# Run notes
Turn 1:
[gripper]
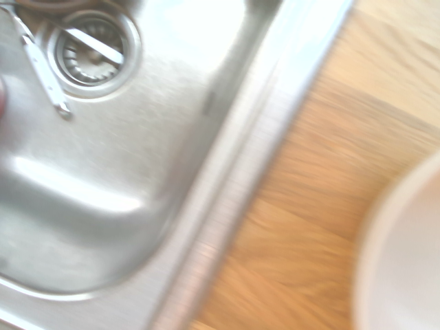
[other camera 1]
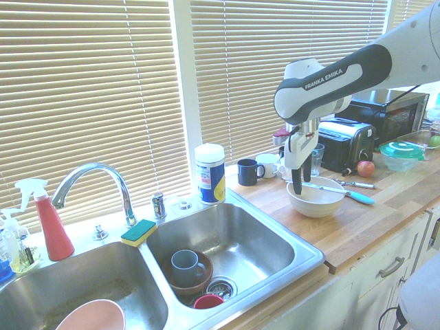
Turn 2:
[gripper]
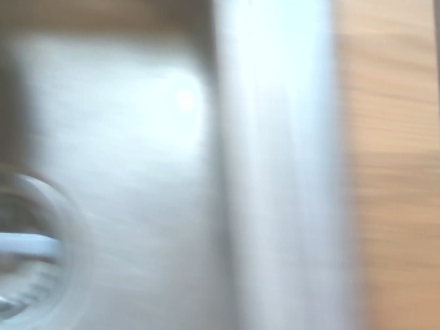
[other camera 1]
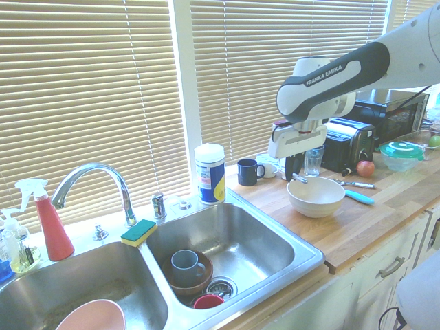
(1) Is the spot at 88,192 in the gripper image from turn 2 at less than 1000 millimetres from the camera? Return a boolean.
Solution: True
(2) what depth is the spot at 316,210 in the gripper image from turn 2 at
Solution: ~326 millimetres
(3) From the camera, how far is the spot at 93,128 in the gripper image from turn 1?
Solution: ~478 millimetres
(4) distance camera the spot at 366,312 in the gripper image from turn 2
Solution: ~320 millimetres
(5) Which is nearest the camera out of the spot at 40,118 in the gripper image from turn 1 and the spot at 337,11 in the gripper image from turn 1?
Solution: The spot at 337,11 in the gripper image from turn 1
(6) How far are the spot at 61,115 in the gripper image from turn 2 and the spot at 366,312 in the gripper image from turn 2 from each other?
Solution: ~266 millimetres
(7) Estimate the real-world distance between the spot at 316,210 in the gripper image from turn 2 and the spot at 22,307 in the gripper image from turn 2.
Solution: ~258 millimetres
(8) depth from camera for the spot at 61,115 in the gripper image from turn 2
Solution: ~512 millimetres
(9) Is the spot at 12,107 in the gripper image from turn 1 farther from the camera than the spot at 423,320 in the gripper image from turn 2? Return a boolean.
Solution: True
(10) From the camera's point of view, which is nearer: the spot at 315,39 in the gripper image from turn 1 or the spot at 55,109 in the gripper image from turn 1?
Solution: The spot at 315,39 in the gripper image from turn 1
